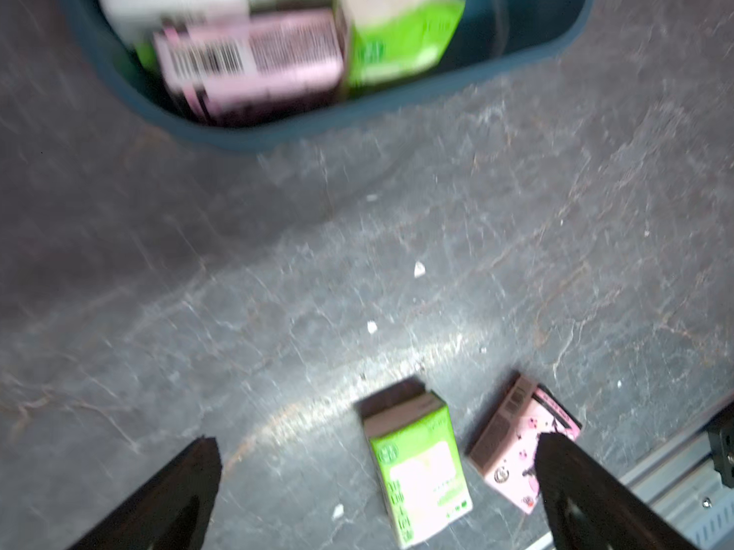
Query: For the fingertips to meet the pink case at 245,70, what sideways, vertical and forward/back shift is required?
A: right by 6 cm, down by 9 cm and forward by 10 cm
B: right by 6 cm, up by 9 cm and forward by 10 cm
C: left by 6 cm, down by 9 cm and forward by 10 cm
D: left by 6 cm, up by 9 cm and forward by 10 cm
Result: D: left by 6 cm, up by 9 cm and forward by 10 cm
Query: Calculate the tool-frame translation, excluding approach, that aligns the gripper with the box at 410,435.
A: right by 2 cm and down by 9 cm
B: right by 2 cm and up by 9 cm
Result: A: right by 2 cm and down by 9 cm
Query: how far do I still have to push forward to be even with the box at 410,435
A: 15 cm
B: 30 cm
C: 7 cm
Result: C: 7 cm
